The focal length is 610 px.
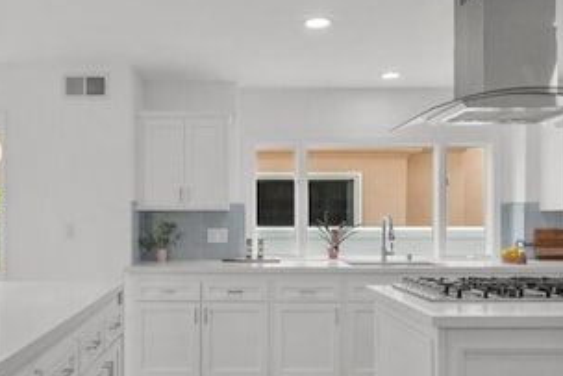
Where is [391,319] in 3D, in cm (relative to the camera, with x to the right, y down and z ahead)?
(50, 61, 286)

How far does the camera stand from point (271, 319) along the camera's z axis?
4399 mm

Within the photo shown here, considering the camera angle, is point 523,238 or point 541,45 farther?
point 523,238

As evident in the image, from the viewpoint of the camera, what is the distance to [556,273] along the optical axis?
460cm

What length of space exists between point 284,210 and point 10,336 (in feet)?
12.5

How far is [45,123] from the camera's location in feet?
14.6

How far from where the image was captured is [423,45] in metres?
4.21

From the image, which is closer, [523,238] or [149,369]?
[149,369]

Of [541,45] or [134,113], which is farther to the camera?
[134,113]

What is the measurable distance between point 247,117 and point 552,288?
309 centimetres

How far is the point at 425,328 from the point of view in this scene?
2382mm

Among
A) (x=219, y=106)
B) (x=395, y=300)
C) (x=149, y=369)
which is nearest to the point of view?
(x=395, y=300)

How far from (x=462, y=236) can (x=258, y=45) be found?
8.66 feet

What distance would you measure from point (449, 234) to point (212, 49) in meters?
2.73

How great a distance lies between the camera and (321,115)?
17.7ft

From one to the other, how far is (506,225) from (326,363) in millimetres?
2165

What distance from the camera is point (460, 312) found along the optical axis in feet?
7.59

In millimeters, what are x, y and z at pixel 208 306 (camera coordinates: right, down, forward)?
(-542, 868, 4361)

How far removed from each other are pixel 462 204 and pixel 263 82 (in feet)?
6.80

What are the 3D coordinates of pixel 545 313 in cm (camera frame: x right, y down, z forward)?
(94, 46, 230)

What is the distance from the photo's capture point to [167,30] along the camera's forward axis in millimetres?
3763

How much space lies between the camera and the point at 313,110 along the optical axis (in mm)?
5385

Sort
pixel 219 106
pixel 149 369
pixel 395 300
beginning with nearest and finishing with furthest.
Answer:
pixel 395 300 < pixel 149 369 < pixel 219 106
